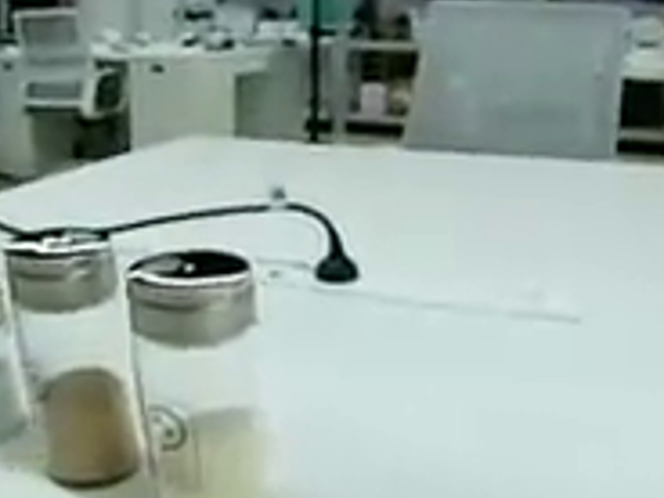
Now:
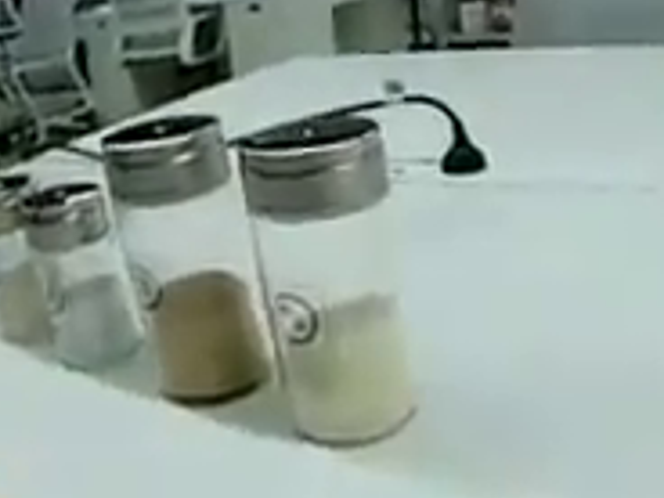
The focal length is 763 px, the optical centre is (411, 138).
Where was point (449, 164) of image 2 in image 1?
[323, 272]
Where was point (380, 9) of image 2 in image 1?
[282, 82]
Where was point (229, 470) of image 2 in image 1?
out of view
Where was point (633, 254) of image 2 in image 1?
[487, 378]
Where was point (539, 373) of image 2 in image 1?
[386, 487]
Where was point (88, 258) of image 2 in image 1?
out of view
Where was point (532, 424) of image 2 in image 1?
out of view
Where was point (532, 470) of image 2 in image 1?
out of view
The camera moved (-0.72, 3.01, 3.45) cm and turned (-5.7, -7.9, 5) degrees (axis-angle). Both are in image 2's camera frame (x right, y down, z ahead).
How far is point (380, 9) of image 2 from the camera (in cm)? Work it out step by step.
In image 1: (282, 82)
Lens distortion: small
Corrected for the turn = (282, 82) rotated by (5.7, 7.9, -5) degrees = (380, 13)
Shift in y = 13 − 9 = 4 px, too small to triangulate
Depth by eye ≈ 444.8 cm
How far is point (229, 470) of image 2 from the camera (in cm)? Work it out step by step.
In image 1: out of view, so can't triangulate
Depth by eye ≈ 27.6 cm
